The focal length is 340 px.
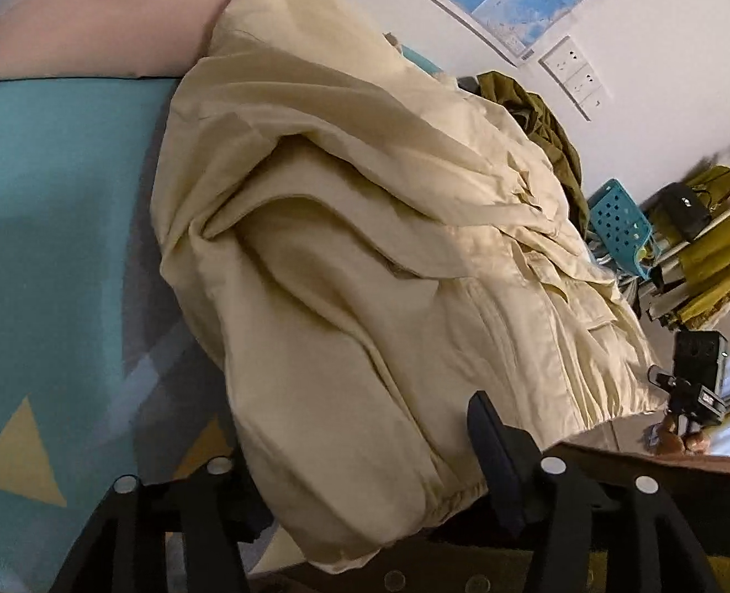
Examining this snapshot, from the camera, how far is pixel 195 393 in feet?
0.386

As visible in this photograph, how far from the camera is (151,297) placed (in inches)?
4.80

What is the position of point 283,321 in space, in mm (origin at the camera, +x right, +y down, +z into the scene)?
(-26, 8, 108)

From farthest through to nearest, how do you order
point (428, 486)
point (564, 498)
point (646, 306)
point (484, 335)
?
point (646, 306) → point (484, 335) → point (428, 486) → point (564, 498)

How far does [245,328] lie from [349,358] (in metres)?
0.034

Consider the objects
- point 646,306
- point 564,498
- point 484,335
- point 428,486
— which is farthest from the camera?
point 646,306

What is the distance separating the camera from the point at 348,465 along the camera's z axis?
0.088m

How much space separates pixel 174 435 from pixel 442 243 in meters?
0.134

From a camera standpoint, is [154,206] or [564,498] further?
[154,206]

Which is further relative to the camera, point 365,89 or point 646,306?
point 646,306

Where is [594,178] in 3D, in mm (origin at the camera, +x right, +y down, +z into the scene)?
(656, -354, 780)

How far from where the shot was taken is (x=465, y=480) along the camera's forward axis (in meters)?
0.099

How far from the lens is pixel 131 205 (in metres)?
0.129

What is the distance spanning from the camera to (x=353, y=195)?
126 mm

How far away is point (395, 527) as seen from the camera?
0.271 feet

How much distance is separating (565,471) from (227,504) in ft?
0.275

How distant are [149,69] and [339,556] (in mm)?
275

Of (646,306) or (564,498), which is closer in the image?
(564,498)

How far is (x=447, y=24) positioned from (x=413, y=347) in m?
0.519

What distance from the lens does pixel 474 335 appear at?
0.133 m

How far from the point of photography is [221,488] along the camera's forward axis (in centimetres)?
6.7

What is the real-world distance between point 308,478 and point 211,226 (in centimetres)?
9.0

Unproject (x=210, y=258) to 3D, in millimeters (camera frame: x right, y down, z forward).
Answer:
(-52, -13, 106)
